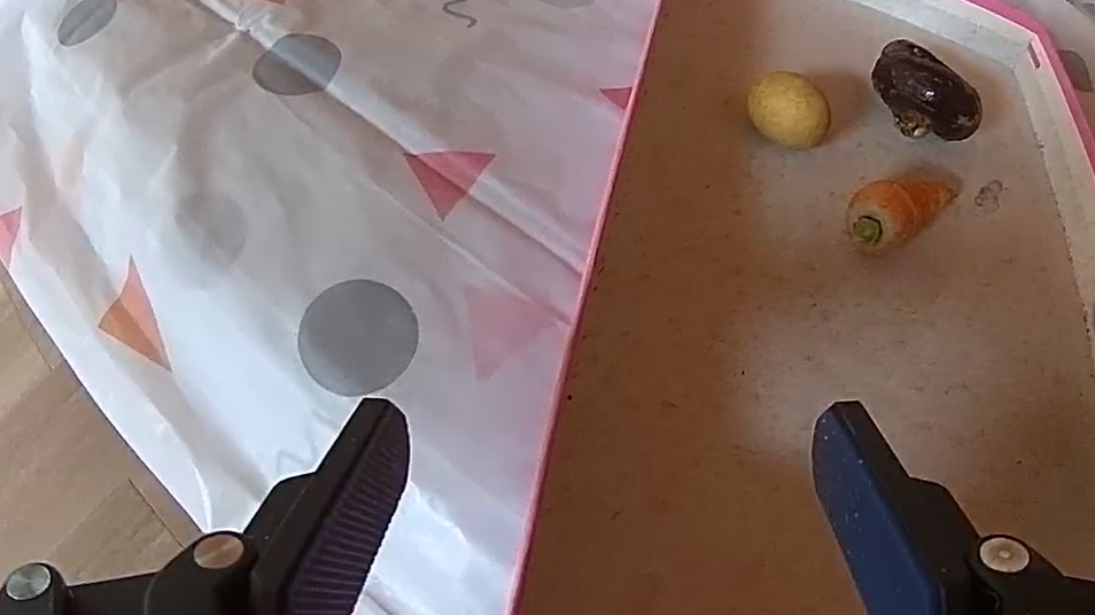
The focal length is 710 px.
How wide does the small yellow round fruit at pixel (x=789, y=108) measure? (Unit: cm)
2.6 centimetres
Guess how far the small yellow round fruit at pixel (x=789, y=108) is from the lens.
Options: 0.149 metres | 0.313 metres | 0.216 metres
0.216 metres
